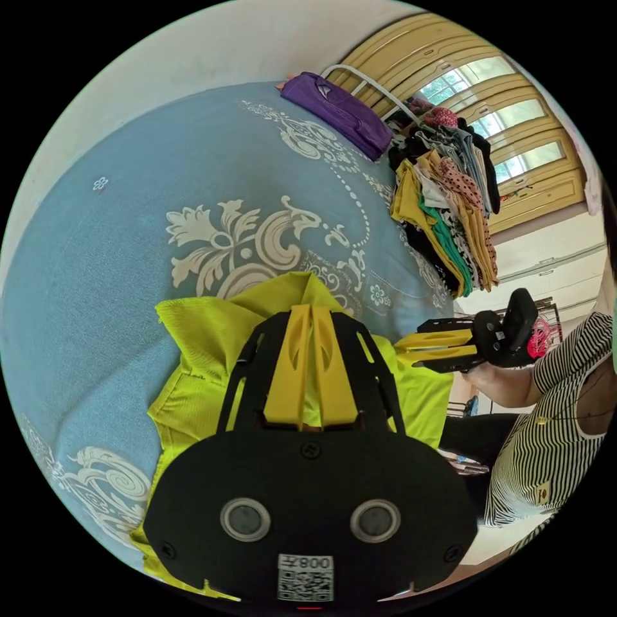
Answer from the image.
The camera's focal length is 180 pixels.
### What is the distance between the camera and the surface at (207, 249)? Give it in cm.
16.2 centimeters

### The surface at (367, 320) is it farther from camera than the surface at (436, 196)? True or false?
false

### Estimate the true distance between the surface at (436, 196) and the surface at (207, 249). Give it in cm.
50.4 centimeters

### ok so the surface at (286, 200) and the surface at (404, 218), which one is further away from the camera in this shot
the surface at (404, 218)

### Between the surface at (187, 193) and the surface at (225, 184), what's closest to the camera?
the surface at (187, 193)

